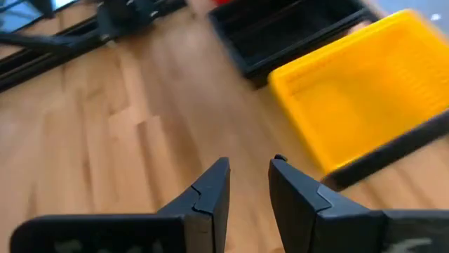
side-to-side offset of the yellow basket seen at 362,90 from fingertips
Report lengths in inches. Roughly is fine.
6 inches right
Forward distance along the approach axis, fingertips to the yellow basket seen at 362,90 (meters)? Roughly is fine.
approx. 0.20 meters
